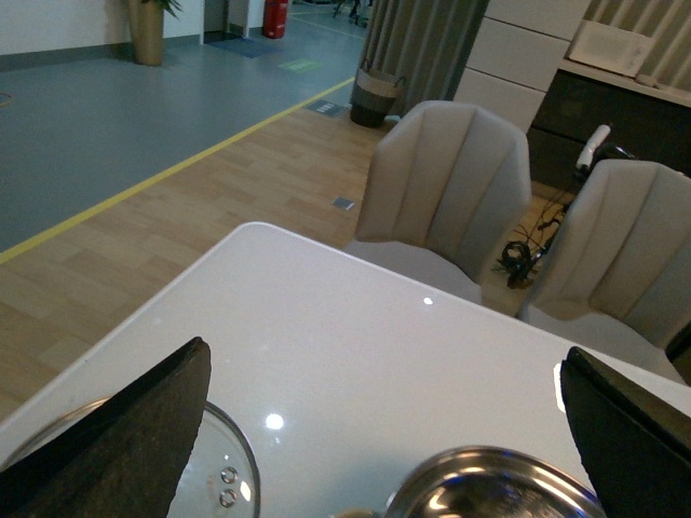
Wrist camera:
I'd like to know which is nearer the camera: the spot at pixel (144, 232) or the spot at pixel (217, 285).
The spot at pixel (217, 285)

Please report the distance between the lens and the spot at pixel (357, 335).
651 mm

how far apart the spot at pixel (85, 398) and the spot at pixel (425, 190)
1135 mm

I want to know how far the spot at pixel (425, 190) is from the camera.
1386 mm

